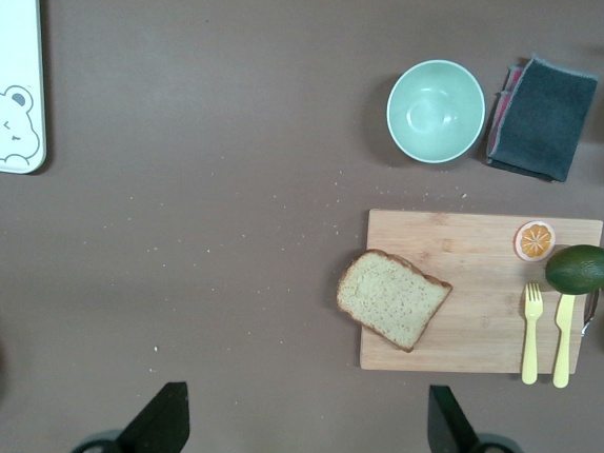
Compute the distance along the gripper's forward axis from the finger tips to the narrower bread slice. approximately 0.394 m
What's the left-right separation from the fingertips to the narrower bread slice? right by 0.077 m
